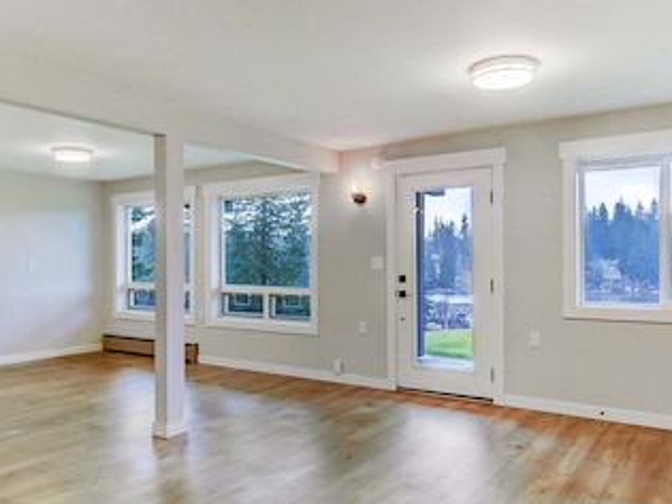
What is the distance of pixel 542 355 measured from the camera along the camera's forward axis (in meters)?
4.82

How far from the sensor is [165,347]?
394 centimetres

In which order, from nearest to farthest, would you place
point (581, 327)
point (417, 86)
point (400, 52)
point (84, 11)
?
point (84, 11), point (400, 52), point (417, 86), point (581, 327)

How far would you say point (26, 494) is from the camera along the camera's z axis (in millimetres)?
2922

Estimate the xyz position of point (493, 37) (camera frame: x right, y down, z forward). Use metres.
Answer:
(0.79, -1.08, 2.99)

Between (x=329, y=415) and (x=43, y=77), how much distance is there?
10.3 ft

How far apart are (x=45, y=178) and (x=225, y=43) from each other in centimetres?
553

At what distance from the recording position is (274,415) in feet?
15.0

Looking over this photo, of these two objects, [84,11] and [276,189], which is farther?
[276,189]

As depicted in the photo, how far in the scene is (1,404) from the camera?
4797 mm

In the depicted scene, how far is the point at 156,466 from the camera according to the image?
3361mm

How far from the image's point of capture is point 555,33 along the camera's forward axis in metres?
2.95

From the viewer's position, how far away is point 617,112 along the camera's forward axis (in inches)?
178

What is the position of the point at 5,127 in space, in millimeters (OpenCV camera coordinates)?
(-2794, -1046, 4682)

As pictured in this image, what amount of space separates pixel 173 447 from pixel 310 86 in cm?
255

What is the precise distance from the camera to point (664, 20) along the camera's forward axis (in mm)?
2835

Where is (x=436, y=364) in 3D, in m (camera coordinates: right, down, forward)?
(0.91, 1.05, 5.36)

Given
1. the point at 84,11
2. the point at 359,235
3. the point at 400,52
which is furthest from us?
the point at 359,235

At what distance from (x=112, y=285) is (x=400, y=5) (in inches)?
261

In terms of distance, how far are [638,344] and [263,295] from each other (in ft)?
12.4

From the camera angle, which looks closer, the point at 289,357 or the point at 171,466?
the point at 171,466

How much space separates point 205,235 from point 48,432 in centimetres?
326

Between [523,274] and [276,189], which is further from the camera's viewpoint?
[276,189]
